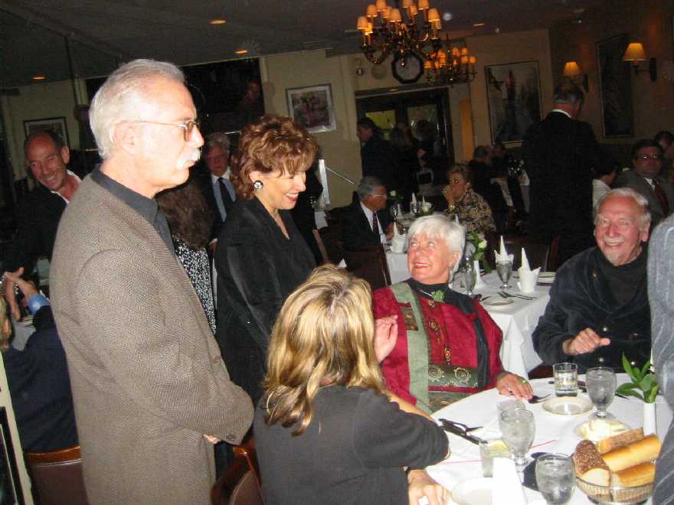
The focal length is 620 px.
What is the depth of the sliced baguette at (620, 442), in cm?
145.9
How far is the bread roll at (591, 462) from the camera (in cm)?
138.1
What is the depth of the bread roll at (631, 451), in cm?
138.1
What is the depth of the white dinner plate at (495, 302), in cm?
340.8
